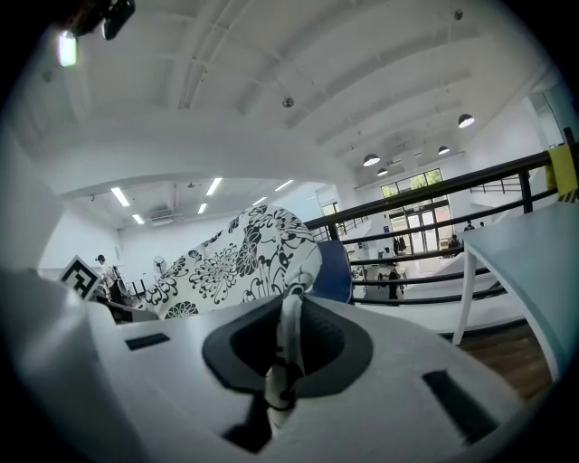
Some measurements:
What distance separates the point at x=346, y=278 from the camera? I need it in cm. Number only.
88.9
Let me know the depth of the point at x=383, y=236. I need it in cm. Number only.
85.8
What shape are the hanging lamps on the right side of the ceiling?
Rounded domes
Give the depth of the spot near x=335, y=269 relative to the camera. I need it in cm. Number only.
95.6
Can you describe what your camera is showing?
A wide-angle view shows a bright white room with a curved, beamed ceiling, black railings on the right, a pale table, and a white fabric with a black floral pattern in the middle.
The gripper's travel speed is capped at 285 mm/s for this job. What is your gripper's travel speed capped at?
My gripper's travel speed is capped at 285 mm/s.
